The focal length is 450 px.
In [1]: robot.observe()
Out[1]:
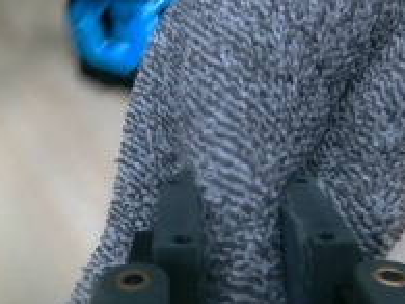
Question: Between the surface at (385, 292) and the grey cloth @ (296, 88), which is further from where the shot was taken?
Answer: The grey cloth @ (296, 88).

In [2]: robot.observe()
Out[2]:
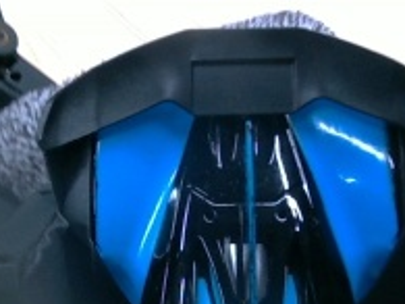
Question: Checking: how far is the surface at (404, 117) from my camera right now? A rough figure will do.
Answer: 72 millimetres.

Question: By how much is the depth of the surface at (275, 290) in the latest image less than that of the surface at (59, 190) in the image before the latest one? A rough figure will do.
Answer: 100 millimetres.

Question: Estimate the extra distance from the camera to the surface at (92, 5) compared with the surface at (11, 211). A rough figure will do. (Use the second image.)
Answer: 223 millimetres.

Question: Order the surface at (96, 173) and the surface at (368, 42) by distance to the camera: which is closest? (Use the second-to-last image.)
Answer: The surface at (368, 42).

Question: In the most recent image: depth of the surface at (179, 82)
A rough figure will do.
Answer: 71 millimetres.

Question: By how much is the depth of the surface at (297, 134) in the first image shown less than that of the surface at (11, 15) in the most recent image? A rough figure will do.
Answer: 242 millimetres.

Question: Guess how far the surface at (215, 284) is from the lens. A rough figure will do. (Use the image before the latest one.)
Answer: 80 millimetres.

